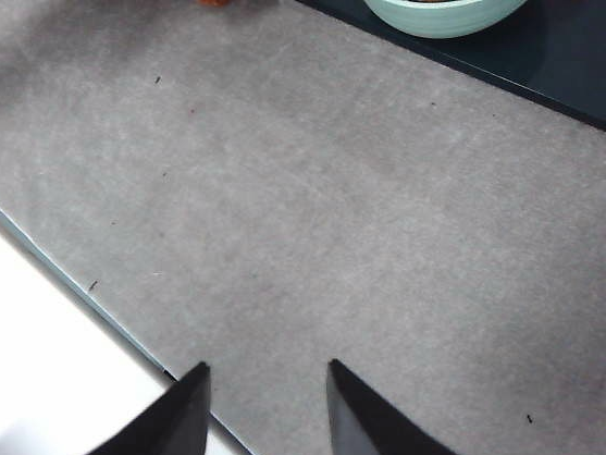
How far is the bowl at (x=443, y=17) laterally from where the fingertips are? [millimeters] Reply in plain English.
I need to move sideways to line up with the bowl at (x=443, y=17), and the move is 88 mm to the right.
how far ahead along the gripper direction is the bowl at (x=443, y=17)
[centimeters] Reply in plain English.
The bowl at (x=443, y=17) lies ahead of the gripper tips, along the gripper axis, by 17.0 cm.
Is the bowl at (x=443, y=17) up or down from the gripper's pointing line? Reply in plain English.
For pointing at the bowl at (x=443, y=17), the required vertical shift in the end effector's frame is up.
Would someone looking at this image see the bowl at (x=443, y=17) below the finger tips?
No.
